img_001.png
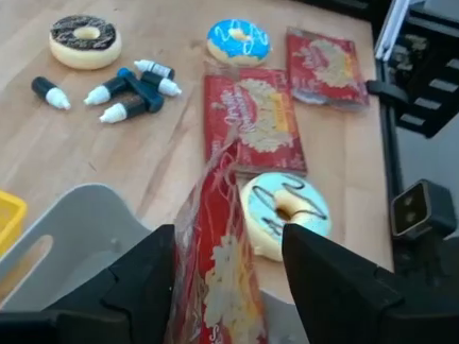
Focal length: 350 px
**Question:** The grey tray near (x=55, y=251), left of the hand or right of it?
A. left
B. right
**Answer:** A

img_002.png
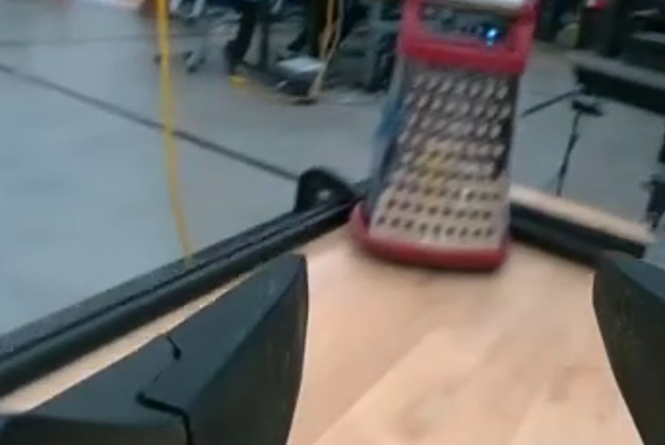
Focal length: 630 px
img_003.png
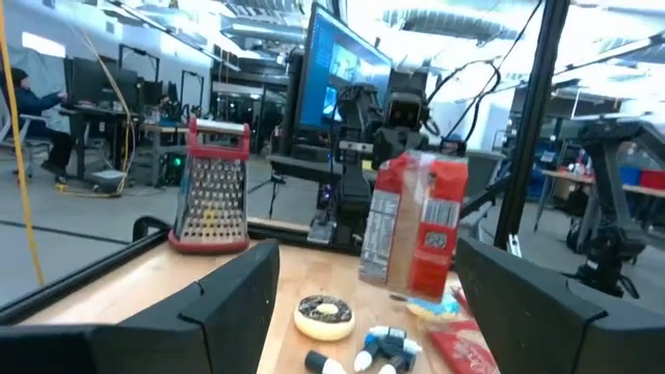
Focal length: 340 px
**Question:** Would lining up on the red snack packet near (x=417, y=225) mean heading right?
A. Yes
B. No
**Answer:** A

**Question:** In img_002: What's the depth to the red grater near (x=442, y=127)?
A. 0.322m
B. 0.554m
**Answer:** B

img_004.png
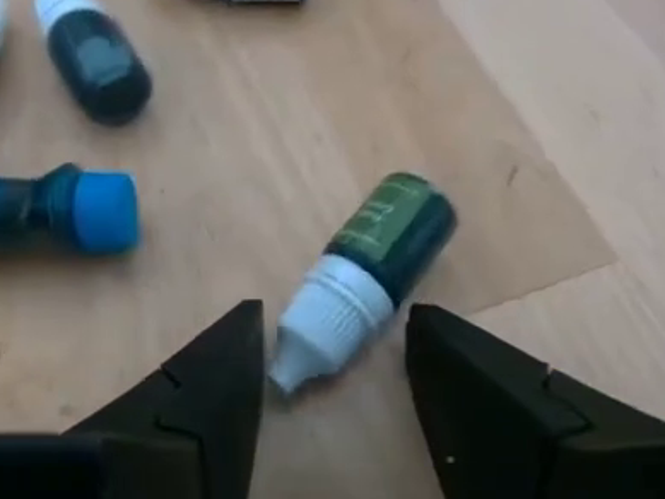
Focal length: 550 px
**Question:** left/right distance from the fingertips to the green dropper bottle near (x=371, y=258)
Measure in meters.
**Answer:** 0.007m to the right

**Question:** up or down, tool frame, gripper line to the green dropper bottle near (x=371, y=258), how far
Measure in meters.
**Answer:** 0.014m up

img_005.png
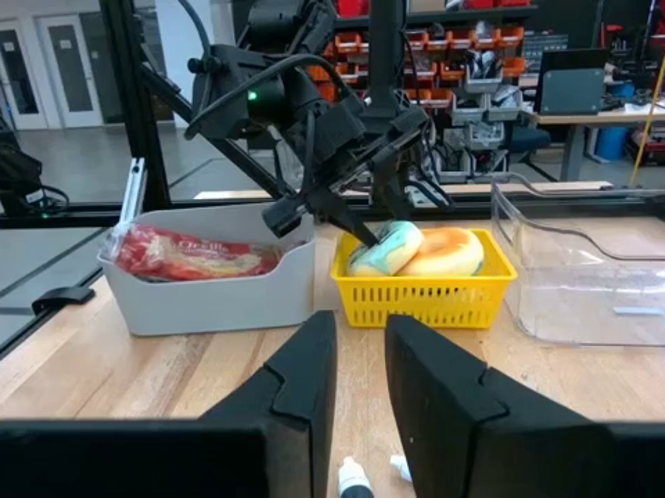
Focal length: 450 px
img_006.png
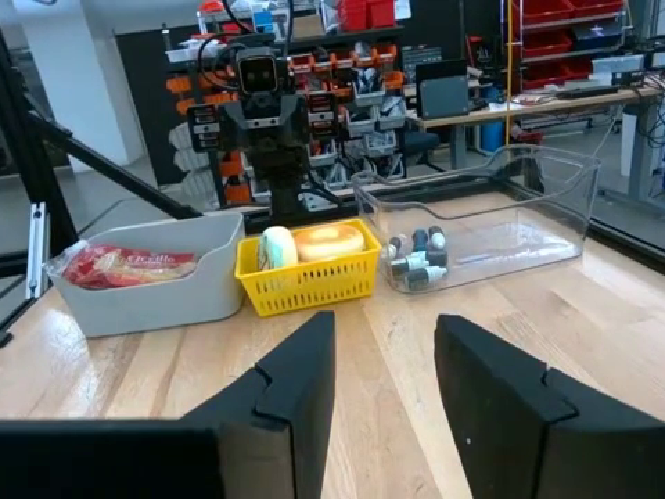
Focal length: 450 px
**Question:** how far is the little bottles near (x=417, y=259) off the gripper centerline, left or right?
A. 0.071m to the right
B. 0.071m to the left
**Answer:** A

